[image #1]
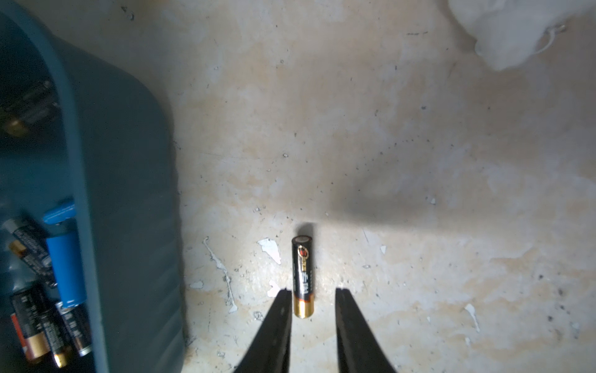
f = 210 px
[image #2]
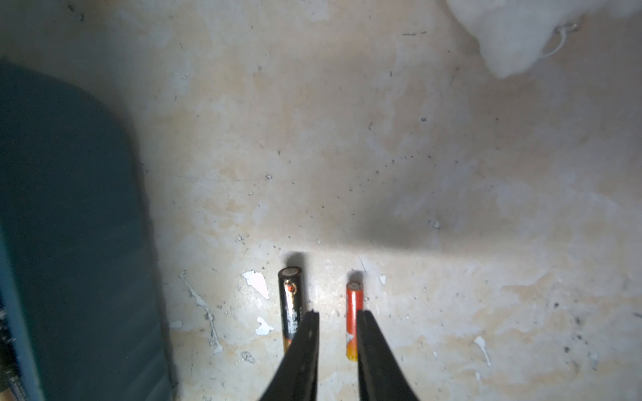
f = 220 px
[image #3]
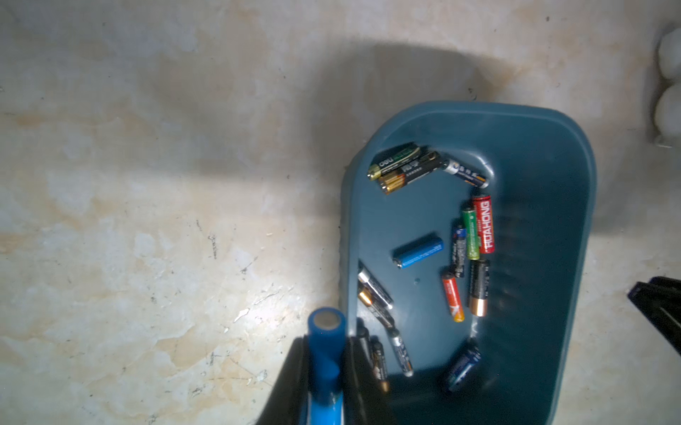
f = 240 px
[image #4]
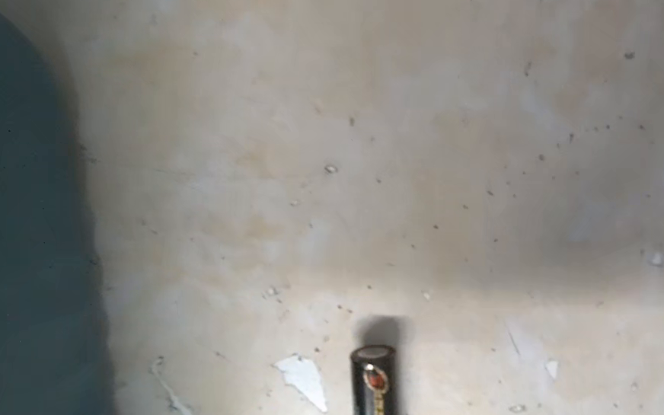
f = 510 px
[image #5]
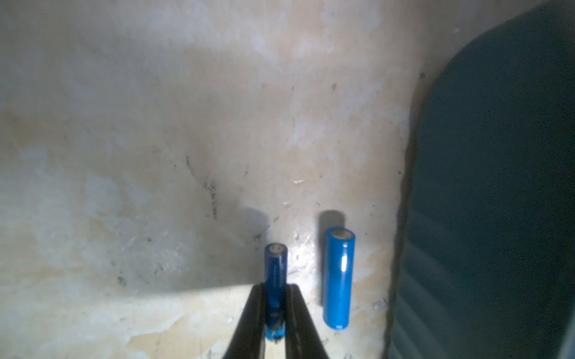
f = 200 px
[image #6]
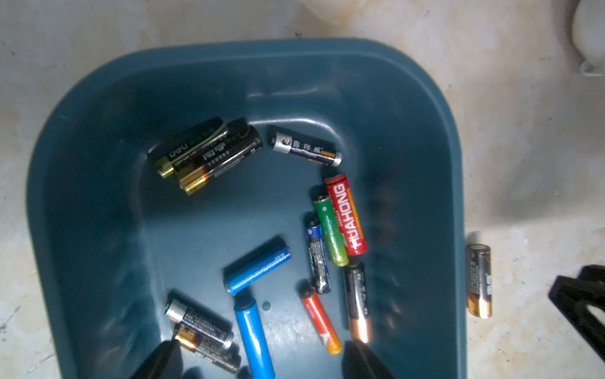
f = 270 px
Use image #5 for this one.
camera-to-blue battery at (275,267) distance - 82 mm
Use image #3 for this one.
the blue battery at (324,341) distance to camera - 80 mm
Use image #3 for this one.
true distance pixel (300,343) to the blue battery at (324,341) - 12 mm
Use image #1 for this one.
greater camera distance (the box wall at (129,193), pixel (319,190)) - Pixel (319,190)
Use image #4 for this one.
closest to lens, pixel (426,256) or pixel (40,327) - Pixel (40,327)
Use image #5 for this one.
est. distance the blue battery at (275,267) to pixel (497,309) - 71 mm
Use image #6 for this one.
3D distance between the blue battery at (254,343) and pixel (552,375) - 270 mm
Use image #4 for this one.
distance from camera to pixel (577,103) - 145 mm
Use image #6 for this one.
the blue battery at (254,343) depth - 158 mm
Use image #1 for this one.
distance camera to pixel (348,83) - 132 mm
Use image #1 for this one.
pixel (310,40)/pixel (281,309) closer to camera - Pixel (281,309)
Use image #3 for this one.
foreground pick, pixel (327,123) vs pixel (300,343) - Pixel (300,343)
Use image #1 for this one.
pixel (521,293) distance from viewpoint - 137 mm
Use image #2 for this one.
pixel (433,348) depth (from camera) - 138 mm
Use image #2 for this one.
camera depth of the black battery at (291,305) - 126 mm
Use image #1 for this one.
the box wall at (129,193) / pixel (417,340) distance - 196 mm
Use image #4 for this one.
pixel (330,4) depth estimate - 156 mm
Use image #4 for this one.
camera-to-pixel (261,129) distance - 161 mm
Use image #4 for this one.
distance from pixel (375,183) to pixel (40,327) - 95 mm
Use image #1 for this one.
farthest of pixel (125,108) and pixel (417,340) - Pixel (417,340)
